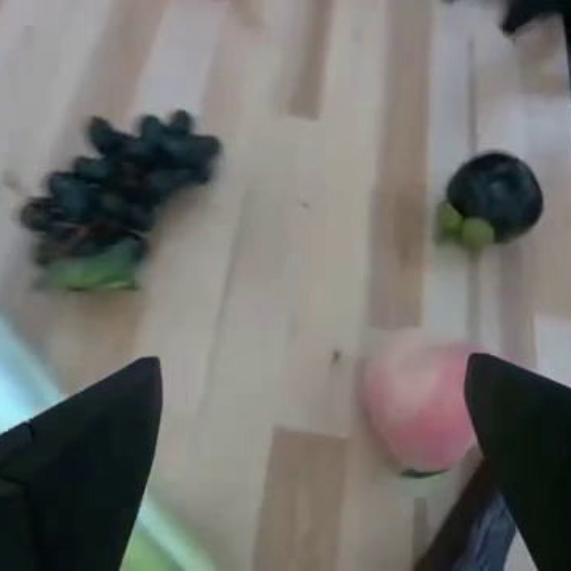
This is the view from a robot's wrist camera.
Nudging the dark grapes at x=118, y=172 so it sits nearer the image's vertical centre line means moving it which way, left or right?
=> right
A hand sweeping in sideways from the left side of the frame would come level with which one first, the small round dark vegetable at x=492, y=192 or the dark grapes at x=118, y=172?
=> the dark grapes
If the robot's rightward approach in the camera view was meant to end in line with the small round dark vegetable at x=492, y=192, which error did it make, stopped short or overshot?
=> stopped short
